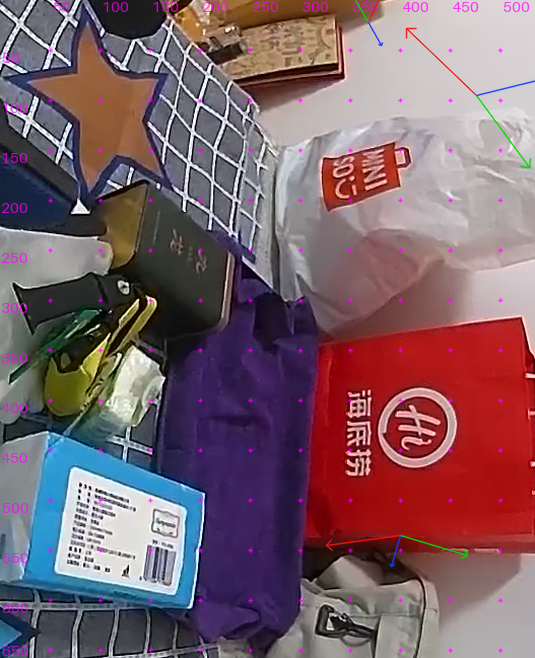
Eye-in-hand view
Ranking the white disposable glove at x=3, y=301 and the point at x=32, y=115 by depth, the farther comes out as the point at x=32, y=115.
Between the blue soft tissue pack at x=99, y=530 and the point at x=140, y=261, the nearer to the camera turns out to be the blue soft tissue pack at x=99, y=530.
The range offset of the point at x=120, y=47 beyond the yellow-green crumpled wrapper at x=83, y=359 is 174 mm.
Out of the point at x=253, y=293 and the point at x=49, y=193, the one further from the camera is the point at x=253, y=293.
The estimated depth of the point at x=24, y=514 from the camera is 326 mm.
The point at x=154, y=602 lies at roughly 391 mm from the camera.
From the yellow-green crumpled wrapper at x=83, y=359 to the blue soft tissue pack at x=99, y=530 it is 105 mm.
